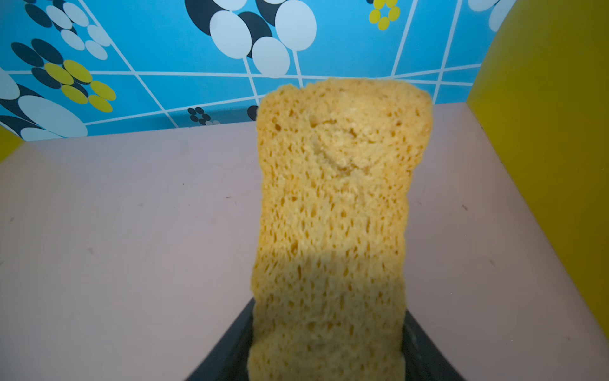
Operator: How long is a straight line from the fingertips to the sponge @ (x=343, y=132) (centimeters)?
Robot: ~7.3 cm.
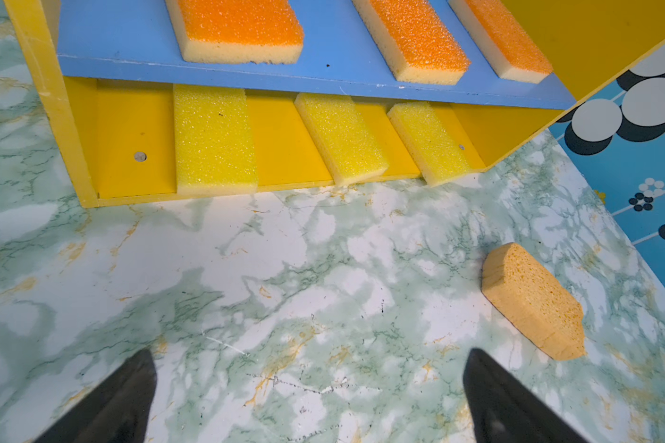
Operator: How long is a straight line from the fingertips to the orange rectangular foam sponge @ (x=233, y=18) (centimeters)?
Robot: ~16.8 cm.
